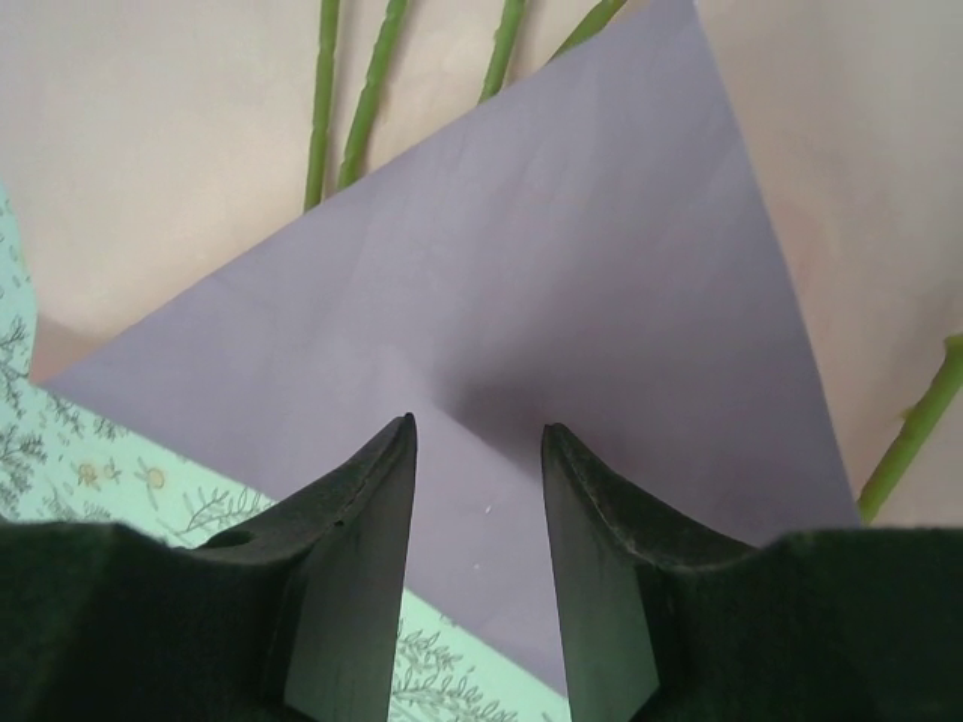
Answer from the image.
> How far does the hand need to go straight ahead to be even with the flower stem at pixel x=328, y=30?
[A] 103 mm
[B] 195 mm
A
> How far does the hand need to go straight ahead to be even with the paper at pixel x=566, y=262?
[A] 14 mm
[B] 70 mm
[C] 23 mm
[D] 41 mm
D
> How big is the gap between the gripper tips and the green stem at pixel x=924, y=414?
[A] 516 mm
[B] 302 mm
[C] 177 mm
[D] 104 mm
D
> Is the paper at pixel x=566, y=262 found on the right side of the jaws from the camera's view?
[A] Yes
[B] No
A
